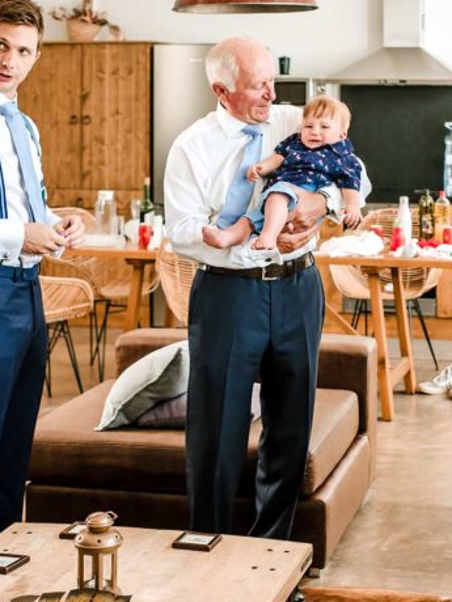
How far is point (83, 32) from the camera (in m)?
9.906
